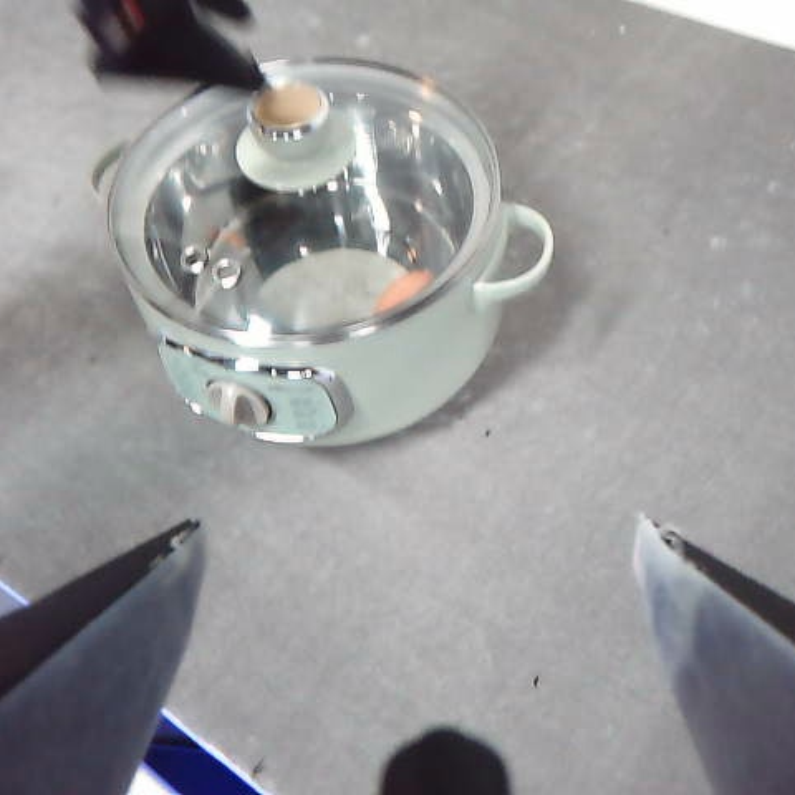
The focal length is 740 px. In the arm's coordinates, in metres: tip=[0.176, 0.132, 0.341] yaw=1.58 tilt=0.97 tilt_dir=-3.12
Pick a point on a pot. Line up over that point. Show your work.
Pot: at (391, 373)
Going straight down, the gripper lands at: (436, 782)
Gap right in the image ≈ -0.028 m
Gap up in the image ≈ 0.202 m
Image right, in the arm's axes = (cos(yaw), sin(yaw)) = (cos(1.58), sin(1.58)) = (-0.009, 1.000)
Image up, in the arm's axes = (-sin(yaw), cos(yaw)) = (-1.000, -0.009)
Move = gap right × image right + gap up × image up = -0.028 × (-0.009, 1.000) + 0.202 × (-1.000, -0.009) = (-0.202, -0.030) m
New position = tip + move = (0.176, 0.132) + (-0.202, -0.030) = (-0.026, 0.102) m
Distance to move = √((-0.202)² + (-0.030)²) = 0.204 m
Lined up before the move (within 0.02 m)? 0.204 ≥ 0.02, so no
